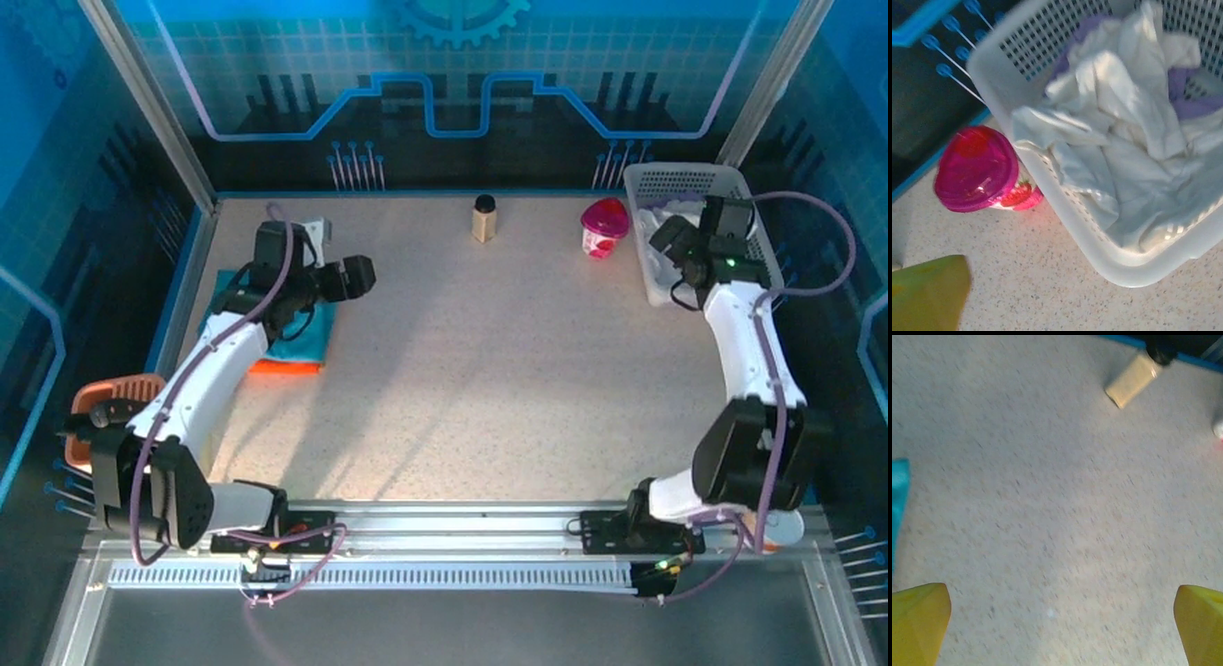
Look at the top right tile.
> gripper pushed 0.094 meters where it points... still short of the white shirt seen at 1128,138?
Yes.
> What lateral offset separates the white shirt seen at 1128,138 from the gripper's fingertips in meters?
0.034 meters to the right.
